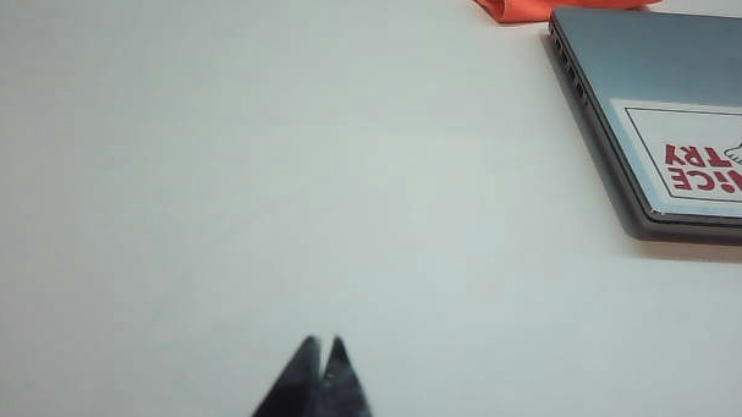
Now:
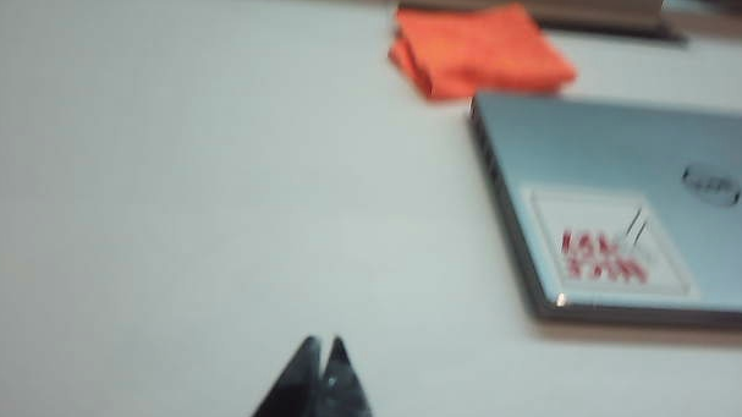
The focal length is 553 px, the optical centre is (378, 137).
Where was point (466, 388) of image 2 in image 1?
[560, 302]
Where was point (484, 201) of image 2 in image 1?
[569, 118]
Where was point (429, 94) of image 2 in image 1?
[500, 17]
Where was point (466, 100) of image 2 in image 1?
[542, 21]
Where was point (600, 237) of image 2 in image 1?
[710, 148]
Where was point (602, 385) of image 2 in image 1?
[719, 304]
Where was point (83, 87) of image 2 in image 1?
[141, 13]
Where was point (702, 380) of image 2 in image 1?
out of view
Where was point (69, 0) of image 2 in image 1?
out of view
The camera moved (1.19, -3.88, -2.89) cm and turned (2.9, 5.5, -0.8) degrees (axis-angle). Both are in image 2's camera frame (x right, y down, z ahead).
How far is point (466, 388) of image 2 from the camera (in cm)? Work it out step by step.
Same point in image 1: (560, 302)
Lens distortion: small
With the camera's turn undone = (560, 302) rotated by (-2.9, -5.5, 0.8) degrees = (503, 330)
Disparity in y = 330 - 388 = -58 px
Pixels from centre = 330 - 137 = 193 px
Depth = (focal length * move down - pixels from centre * move ahead) / disparity = (553 * (-3.88) - 193 * (-2.89)) / (-58) = (-2145.64 - (-557.77)) / (-58) = -1587.87 / (-58) = 27.4 cm
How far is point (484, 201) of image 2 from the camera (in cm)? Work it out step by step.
Same point in image 1: (569, 118)
Lens distortion: small
With the camera's turn undone = (569, 118) rotated by (-2.9, -5.5, 0.8) degrees = (511, 148)
Disparity in y = 148 - 201 = -53 px
Pixels from centre = 148 - 137 = 11 px
Depth = (focal length * move down - pixels from centre * move ahead) / disparity = (553 * (-3.88) - 11 * (-2.89)) / (-53) = (-2145.64 - (-31.79)) / (-53) = -2113.85 / (-53) = 39.9 cm
